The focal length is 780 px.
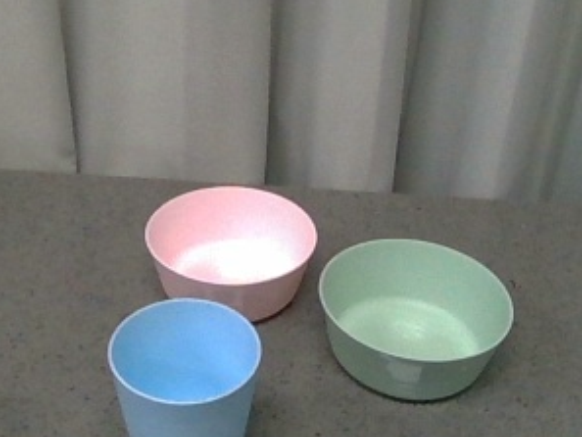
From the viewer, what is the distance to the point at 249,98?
0.658m

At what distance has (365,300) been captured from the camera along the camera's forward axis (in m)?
0.550

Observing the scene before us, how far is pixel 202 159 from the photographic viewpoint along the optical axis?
2.246 ft

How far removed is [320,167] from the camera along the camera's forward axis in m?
0.706

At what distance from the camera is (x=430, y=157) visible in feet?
2.372

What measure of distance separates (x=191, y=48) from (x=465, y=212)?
268mm

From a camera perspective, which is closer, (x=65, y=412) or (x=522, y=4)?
(x=65, y=412)

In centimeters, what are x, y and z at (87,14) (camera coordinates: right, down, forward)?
(-16.7, -16.7, 62.0)

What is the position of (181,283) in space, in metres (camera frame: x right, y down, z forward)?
(-0.073, 0.042, 0.511)

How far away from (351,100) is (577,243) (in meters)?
0.213

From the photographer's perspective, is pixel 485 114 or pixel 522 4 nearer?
pixel 522 4

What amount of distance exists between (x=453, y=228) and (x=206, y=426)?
0.341 metres

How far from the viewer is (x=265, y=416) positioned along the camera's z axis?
1.533ft

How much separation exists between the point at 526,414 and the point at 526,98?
11.30 inches

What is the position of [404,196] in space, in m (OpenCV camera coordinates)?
(0.097, -0.019, 0.693)

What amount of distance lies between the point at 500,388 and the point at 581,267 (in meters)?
0.163

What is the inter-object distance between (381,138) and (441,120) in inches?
2.52

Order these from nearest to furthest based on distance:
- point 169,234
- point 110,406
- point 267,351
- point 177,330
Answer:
point 177,330 < point 110,406 < point 267,351 < point 169,234

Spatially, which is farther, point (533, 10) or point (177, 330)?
point (533, 10)

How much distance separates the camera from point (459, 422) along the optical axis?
47.7 centimetres

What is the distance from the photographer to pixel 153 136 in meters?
0.678

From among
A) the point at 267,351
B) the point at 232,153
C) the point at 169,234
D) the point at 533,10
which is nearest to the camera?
the point at 267,351

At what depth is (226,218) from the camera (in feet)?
1.973
